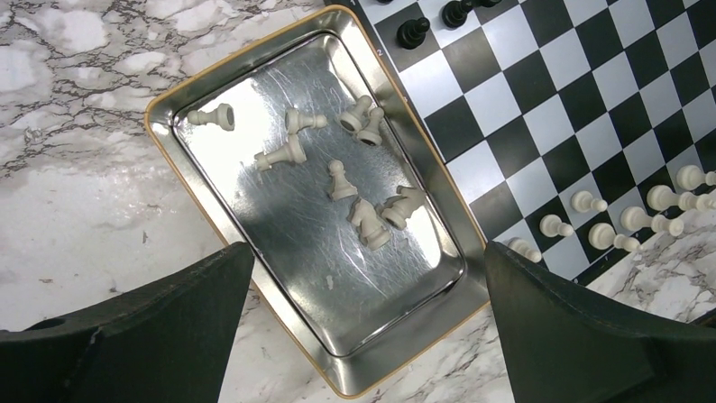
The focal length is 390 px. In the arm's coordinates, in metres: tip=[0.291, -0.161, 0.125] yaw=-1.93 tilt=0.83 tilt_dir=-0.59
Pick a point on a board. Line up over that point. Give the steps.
Board: at (585, 92)
Where the gripper would land: (331, 219)
Offset right in the image ≈ 0.175 m
Offset up in the image ≈ 0.087 m
Image right, in the arm's axes = (cos(yaw), sin(yaw)) = (cos(-1.93), sin(-1.93)) = (-0.352, -0.936)
Image up, in the arm's axes = (-sin(yaw), cos(yaw)) = (0.936, -0.352)
Move = offset right × image right + offset up × image up = 0.175 × (-0.352, -0.936) + 0.087 × (0.936, -0.352) = (0.020, -0.194) m
Goal = tip + move = (0.291, -0.161) + (0.020, -0.194) = (0.311, -0.355) m
Length of the move = √(0.020² + (-0.194)²) = 0.195 m
Lined up to begin with (within 0.02 m)? 0.195 ≥ 0.02, so no
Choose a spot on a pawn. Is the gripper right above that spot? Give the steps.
Pawn: at (290, 151)
Where the gripper would land: (331, 219)
Offset right in the image ≈ -0.025 m
Offset up in the image ≈ 0.042 m
Image right, in the arm's axes = (cos(yaw), sin(yaw)) = (cos(-1.93), sin(-1.93)) = (-0.352, -0.936)
Image up, in the arm's axes = (-sin(yaw), cos(yaw)) = (0.936, -0.352)
Move = offset right × image right + offset up × image up = -0.025 × (-0.352, -0.936) + 0.042 × (0.936, -0.352) = (0.048, 0.009) m
Goal = tip + move = (0.291, -0.161) + (0.048, 0.009) = (0.339, -0.152) m
Length of the move = √(0.048² + 0.009²) = 0.049 m
Lined up (within 0.02 m)? 0.049 ≥ 0.02, so no
